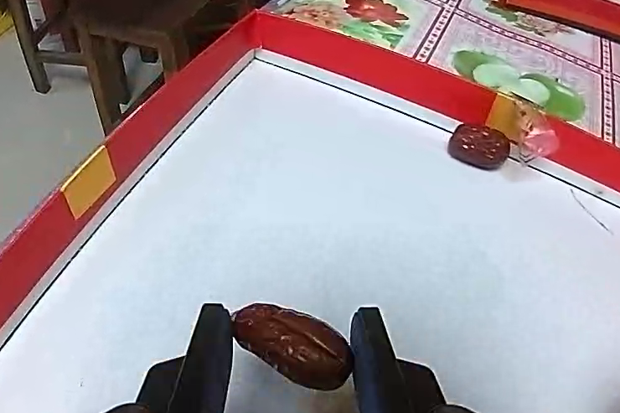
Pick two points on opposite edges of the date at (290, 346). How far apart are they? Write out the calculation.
Real size ≈ 1.5 cm
Opposite edges: (278, 372), (306, 314)
Size in pixels = √((306 - 278)² + (372 - 314)²) = 64 px
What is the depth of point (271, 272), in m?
0.184
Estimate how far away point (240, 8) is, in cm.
111.5
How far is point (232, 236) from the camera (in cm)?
19.4
